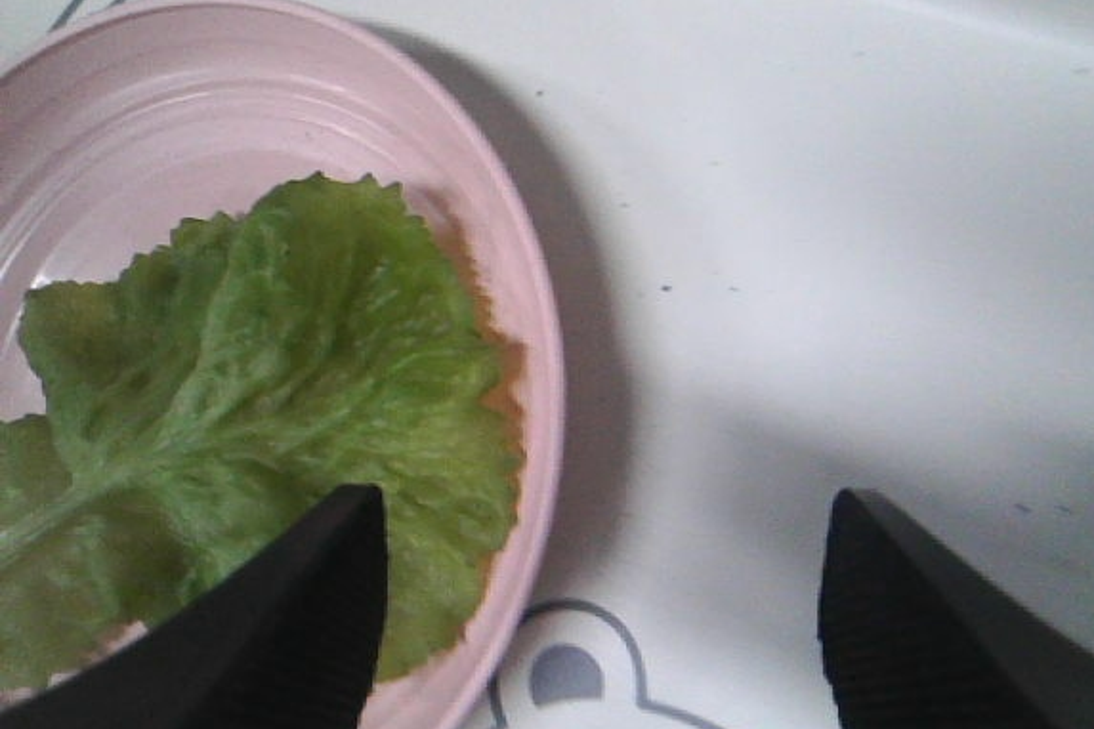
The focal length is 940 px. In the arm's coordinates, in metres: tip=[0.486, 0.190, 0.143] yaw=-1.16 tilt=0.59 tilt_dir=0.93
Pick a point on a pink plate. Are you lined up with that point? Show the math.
Pink plate: at (163, 111)
Where the gripper would land: (730, 515)
Offset right in the image ~ -0.153 m
Offset up in the image ~ 0.102 m
Image right, in the arm's axes = (cos(yaw), sin(yaw)) = (cos(-1.16), sin(-1.16)) = (0.399, -0.917)
Image up, in the arm's axes = (-sin(yaw), cos(yaw)) = (0.917, 0.399)
Move = offset right * image right + offset up * image up = -0.153 * (0.399, -0.917) + 0.102 * (0.917, 0.399) = (0.032, 0.181) m
Target = tip + move = (0.486, 0.190) + (0.032, 0.181) = (0.518, 0.371) m
Length of the move = sqrt(0.032**2 + 0.181**2) = 0.184 m
Lined up (within 0.02 m)? 0.184 >= 0.02, so no
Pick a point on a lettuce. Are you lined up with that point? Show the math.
Lettuce: at (291, 352)
Where the gripper would land: (730, 515)
Offset right in the image ~ -0.092 m
Offset up in the image ~ 0.034 m
Image right, in the arm's axes = (cos(yaw), sin(yaw)) = (cos(-1.16), sin(-1.16)) = (0.399, -0.917)
Image up, in the arm's axes = (-sin(yaw), cos(yaw)) = (0.917, 0.399)
Move = offset right * image right + offset up * image up = -0.092 * (0.399, -0.917) + 0.034 * (0.917, 0.399) = (-0.006, 0.098) m
Target = tip + move = (0.486, 0.190) + (-0.006, 0.098) = (0.480, 0.288) m
Length of the move = sqrt((-0.006)**2 + 0.098**2) = 0.098 m
Lined up (within 0.02 m)? 0.098 >= 0.02, so no
